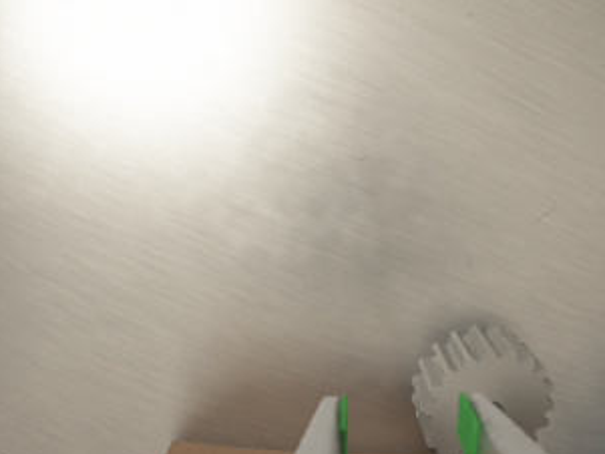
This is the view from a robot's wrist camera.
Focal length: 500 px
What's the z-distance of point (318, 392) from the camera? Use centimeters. Maybe 15.5cm.
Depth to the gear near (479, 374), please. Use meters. 0.130m or so.
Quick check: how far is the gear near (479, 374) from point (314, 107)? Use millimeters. I get 89mm.
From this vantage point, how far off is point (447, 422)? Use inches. Looks like 5.2in.
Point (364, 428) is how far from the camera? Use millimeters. That's 156mm.
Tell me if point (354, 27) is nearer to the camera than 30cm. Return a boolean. true
